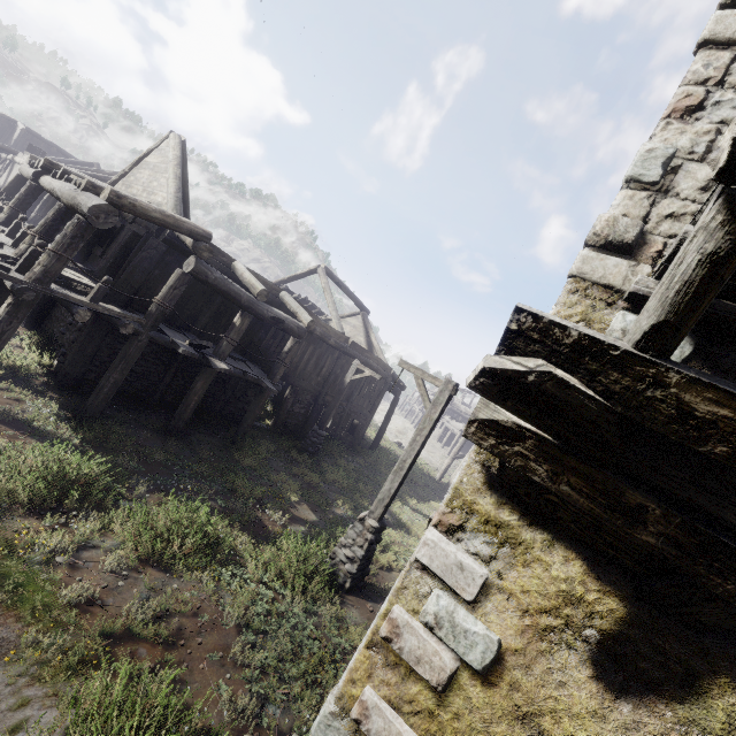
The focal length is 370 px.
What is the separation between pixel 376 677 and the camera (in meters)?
3.83

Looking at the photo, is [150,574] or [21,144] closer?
[150,574]

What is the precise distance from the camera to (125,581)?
5.40 metres

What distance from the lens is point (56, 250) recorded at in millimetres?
8000

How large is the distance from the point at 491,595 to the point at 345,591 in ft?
17.3

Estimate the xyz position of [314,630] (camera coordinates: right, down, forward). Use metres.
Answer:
(-0.88, 4.34, 6.07)

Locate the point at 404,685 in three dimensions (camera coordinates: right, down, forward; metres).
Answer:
(0.37, 3.21, 3.71)

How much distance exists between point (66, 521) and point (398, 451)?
24.7 m

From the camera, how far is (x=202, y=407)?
14078 millimetres

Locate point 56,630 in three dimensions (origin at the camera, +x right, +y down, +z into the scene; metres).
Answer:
(-3.55, 3.00, 4.20)

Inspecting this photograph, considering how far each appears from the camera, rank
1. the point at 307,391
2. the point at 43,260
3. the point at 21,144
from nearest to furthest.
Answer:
the point at 43,260, the point at 307,391, the point at 21,144

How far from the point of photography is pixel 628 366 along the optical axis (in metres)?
2.57

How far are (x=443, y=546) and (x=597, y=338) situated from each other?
2.52 m

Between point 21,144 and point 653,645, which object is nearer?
point 653,645

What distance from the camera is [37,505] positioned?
19.9ft

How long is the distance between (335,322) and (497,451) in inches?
638

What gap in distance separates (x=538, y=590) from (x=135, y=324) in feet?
33.3

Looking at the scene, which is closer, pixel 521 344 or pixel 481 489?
pixel 521 344

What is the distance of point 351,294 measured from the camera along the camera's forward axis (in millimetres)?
23750

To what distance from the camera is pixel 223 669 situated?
187 inches

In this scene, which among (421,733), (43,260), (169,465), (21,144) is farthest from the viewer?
(21,144)

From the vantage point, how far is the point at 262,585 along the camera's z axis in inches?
270

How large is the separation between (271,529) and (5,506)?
529cm
